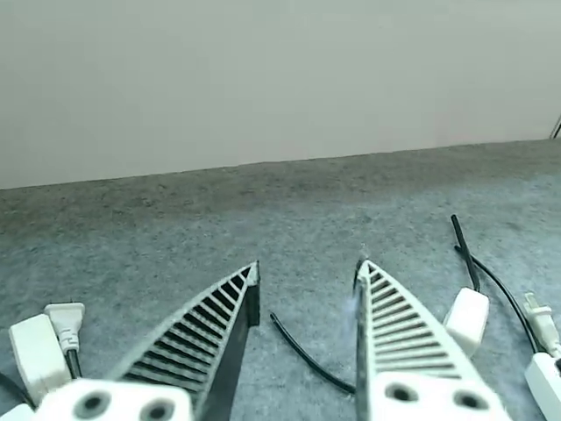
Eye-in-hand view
**Tell me how far into the scene the point at column 289, row 299 sits, measured from the camera.**
298 mm

**Range to the plain pale wall at column 264, row 79?**
443 mm

**Quick check: how far is the point at column 184, row 134 from the plain pale wall at column 264, row 79?**
109 mm

**How far is the point at column 299, row 110 from me, looking through this camera?**
476 mm

**In three-dimensional space, how far apart are the point at column 289, row 299 and the point at column 518, row 357?**
159 mm

**Estimate depth: the point at column 117, row 186.**
430 mm

**I need to know which is nearer the camera, the point at column 225, row 356 or the point at column 184, row 134.**
the point at column 225, row 356

**Is the point at column 518, row 357 at a shallower depth than the point at column 31, row 106?**
yep

